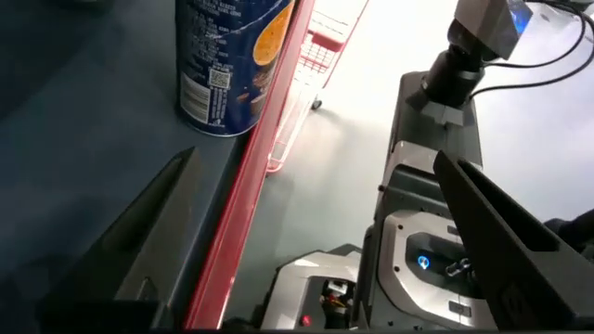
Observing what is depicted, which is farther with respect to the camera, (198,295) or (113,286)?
(198,295)

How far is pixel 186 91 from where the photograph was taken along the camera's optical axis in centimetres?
20.0

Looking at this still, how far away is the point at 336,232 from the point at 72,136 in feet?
3.966

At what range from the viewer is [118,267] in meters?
0.071

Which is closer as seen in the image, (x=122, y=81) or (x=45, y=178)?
(x=45, y=178)

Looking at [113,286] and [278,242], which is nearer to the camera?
[113,286]

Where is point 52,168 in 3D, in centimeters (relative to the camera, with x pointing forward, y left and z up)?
(18.1, 14.7, 0.2)

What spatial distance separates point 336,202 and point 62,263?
1.288 meters

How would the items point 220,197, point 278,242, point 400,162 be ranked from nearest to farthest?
1. point 220,197
2. point 400,162
3. point 278,242

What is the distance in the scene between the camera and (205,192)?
0.201m

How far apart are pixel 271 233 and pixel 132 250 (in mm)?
1219

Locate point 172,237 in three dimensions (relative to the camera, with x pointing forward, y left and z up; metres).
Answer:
(0.094, 0.039, -0.020)

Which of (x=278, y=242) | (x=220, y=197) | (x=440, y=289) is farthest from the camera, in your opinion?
(x=278, y=242)

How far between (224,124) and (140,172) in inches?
2.49

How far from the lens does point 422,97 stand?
21.88 inches

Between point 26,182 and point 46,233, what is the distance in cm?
3.5

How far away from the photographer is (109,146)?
0.199 m

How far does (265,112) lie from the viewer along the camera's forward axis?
10.08 inches

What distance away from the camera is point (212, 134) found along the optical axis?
0.224 m

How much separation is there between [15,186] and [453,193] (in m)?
0.224

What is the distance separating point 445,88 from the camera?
0.524 metres

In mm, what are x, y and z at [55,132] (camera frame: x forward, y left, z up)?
(193, 155, 26)

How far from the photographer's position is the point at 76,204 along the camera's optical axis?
6.85 inches
